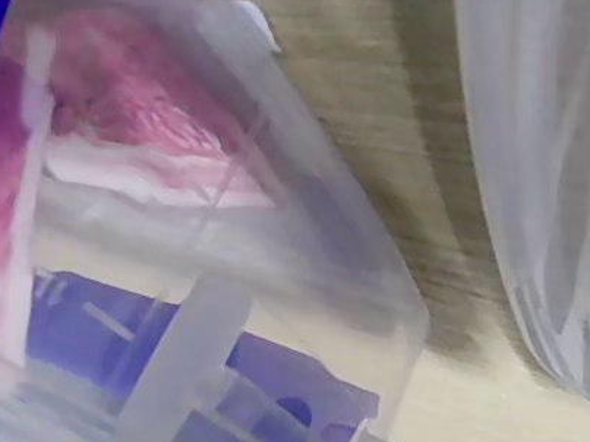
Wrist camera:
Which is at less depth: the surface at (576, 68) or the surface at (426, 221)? surface at (576, 68)
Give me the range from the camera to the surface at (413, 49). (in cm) 10.9
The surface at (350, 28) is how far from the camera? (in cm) 11.1
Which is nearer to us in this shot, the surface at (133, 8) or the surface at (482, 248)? surface at (133, 8)
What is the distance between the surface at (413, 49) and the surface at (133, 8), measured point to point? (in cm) 4.1
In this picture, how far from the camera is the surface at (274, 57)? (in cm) 12.5
